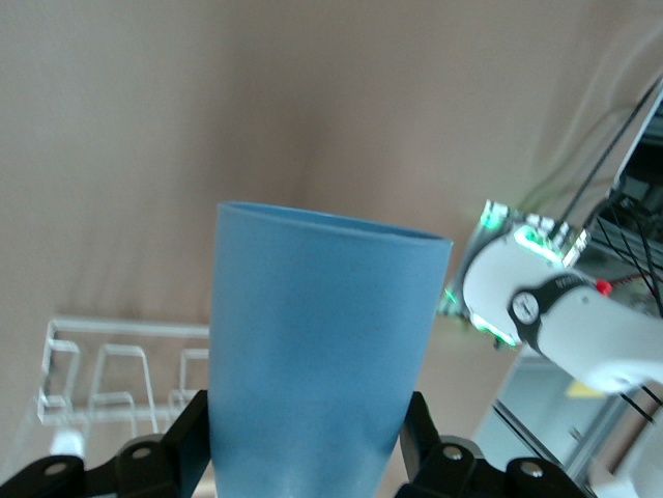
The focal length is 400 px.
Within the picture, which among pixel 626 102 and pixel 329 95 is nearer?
pixel 329 95

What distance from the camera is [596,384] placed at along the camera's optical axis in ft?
1.55

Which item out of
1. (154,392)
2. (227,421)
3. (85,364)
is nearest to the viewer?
(227,421)

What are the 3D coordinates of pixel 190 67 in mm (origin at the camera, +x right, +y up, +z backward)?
(-137, 175, -376)

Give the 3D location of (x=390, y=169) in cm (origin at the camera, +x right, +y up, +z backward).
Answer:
(6.9, 10.5, -50.3)

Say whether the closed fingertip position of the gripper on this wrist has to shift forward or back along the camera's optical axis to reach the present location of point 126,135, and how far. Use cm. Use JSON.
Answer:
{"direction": "forward", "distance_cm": 21.5}

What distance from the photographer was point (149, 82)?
1.210ft

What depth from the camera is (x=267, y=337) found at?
104 millimetres

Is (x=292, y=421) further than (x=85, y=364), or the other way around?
(x=85, y=364)

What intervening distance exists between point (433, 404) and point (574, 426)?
0.69 metres

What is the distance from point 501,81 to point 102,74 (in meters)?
0.45

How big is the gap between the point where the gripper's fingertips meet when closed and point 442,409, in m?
0.68

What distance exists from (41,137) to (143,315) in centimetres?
20.8

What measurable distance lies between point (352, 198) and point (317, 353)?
408mm

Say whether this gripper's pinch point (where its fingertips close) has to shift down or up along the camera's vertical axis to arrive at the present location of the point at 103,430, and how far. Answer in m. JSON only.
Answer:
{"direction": "down", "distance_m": 0.159}

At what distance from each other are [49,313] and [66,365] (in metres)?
0.07

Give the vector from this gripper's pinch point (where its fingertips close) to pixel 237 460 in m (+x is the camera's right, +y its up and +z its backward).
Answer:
(-0.019, 0.000, 0.043)

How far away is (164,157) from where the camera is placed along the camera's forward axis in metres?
0.40

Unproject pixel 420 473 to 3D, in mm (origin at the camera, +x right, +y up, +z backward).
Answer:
(22, -56, -102)

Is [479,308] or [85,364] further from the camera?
[479,308]

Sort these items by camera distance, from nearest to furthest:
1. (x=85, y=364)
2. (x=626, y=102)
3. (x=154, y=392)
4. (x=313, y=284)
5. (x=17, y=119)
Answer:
1. (x=313, y=284)
2. (x=17, y=119)
3. (x=85, y=364)
4. (x=154, y=392)
5. (x=626, y=102)

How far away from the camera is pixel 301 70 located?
16.35 inches

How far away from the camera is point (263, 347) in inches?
4.15

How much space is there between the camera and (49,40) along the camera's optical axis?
33.1 centimetres

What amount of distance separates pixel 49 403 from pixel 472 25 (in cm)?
65.8

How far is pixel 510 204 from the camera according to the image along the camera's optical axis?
605 millimetres

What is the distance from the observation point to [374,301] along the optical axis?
0.331 ft
